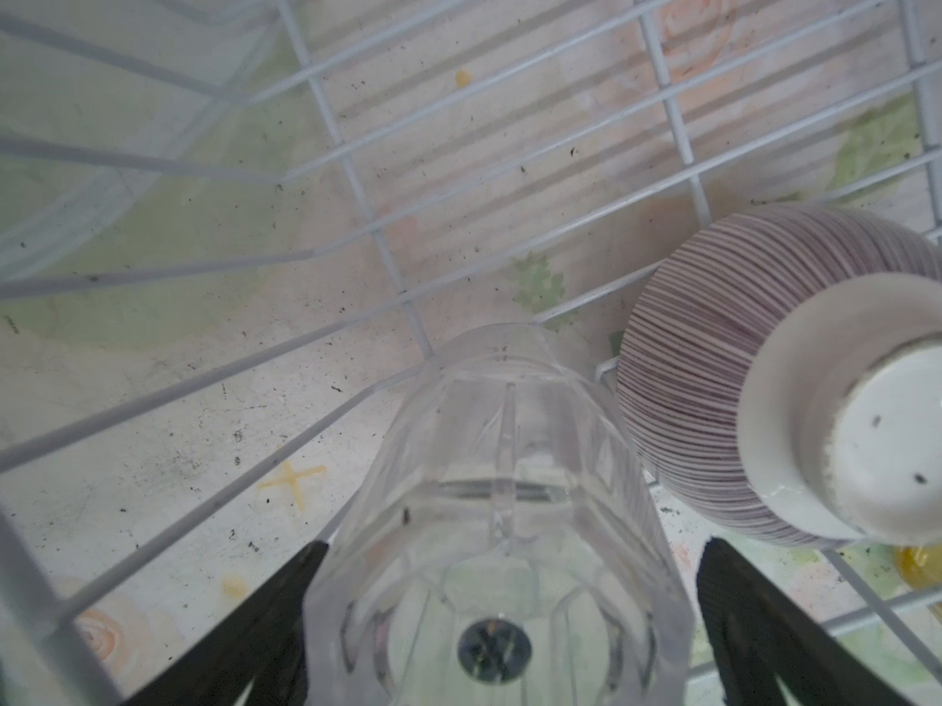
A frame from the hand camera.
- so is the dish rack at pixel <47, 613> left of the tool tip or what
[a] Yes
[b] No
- [a]
